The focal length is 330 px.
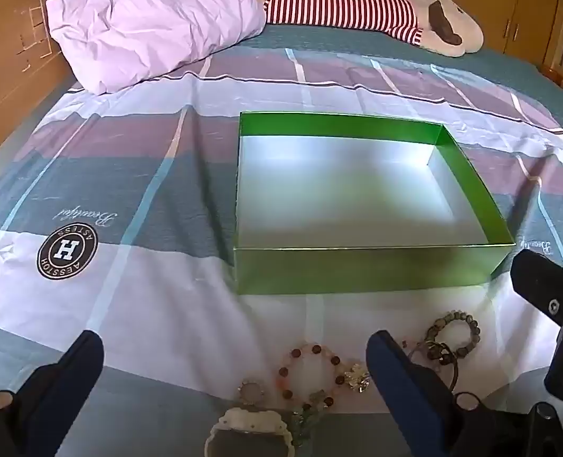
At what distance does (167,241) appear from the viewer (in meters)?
0.33

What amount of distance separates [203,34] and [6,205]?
0.54 metres

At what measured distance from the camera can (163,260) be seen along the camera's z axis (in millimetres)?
311

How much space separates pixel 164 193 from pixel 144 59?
14.97 inches

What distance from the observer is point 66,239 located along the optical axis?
1.041ft

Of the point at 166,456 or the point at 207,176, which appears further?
the point at 207,176

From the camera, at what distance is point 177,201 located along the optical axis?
363 mm

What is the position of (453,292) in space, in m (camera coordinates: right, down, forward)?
(0.185, 0.065, 0.306)

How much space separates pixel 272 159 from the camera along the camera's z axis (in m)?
0.42

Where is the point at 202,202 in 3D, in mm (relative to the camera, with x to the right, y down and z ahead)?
(-90, -30, 361)

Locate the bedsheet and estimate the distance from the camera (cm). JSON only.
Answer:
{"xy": [139, 296], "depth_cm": 28.3}

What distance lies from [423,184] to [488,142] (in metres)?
0.25

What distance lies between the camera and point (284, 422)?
0.20m

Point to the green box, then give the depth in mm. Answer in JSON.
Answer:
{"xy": [366, 269], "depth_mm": 270}

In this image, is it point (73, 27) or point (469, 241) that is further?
point (73, 27)

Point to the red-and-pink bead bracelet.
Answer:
(310, 374)

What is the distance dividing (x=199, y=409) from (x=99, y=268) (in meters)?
0.18

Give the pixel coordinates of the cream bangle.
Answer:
(249, 449)

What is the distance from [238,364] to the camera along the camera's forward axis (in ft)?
0.82

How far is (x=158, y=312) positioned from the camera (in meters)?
0.27

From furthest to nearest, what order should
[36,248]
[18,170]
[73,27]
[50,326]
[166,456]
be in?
[73,27] → [18,170] → [36,248] → [50,326] → [166,456]
